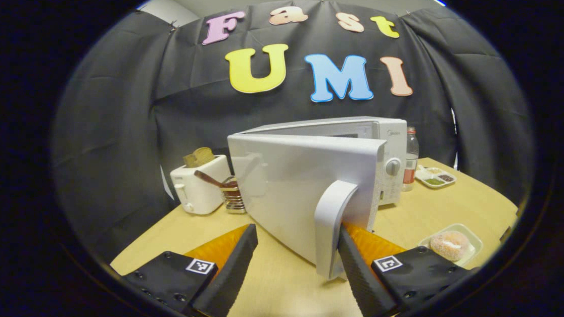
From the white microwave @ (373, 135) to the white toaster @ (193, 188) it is 20.5 in.
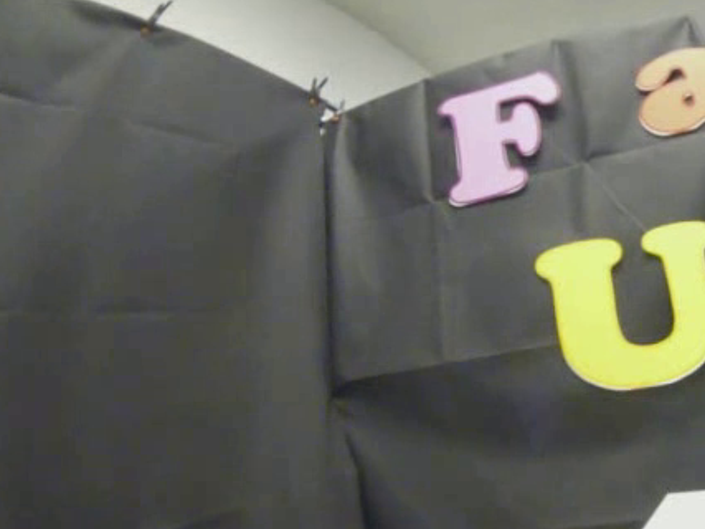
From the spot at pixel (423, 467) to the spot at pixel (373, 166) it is 32.1 in.
